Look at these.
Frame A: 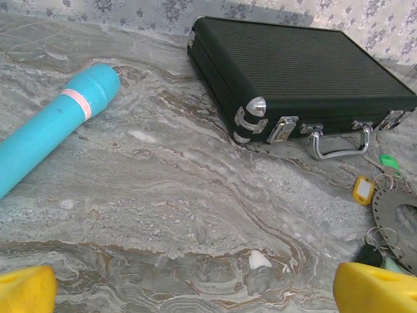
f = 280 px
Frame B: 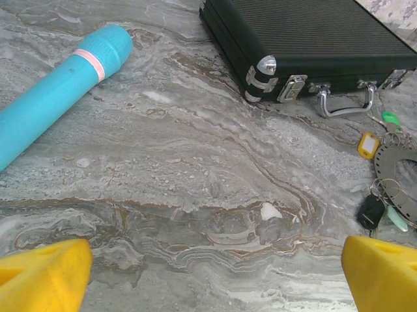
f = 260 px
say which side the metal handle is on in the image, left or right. Right.
